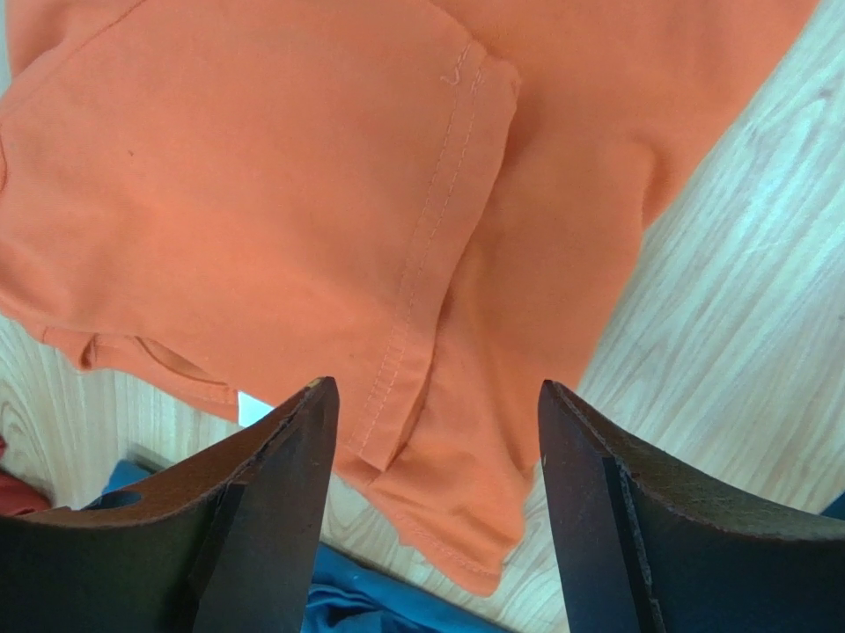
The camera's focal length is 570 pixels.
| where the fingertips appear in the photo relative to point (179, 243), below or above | Below. |
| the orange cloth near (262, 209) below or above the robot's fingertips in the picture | Above. |
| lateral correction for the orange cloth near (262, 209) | Left. |
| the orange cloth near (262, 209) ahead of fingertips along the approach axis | 8 centimeters. |
